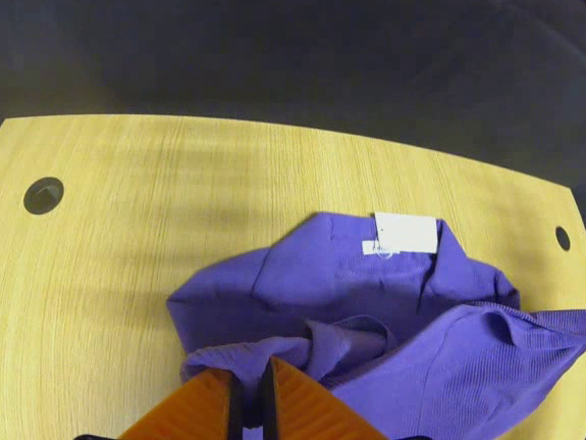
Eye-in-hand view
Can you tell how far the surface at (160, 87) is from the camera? 0.339 meters.
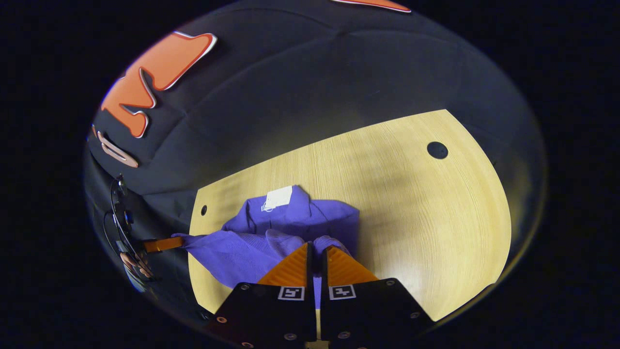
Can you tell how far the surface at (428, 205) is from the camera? 0.235 meters.
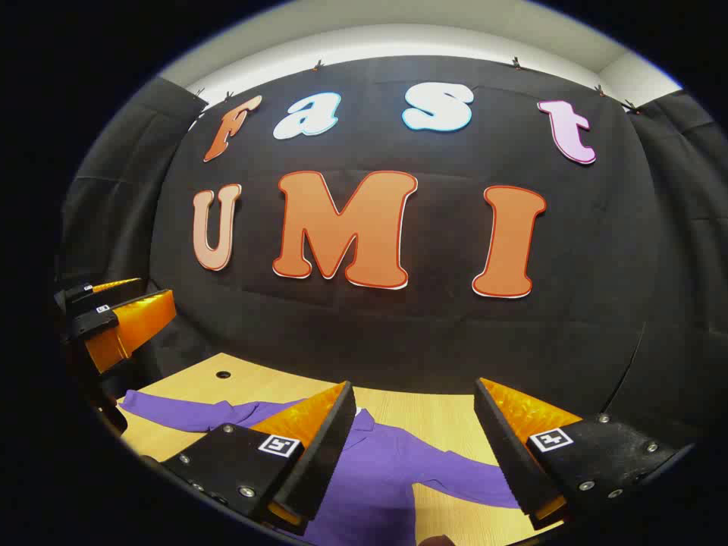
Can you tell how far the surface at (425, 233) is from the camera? 0.524 meters.
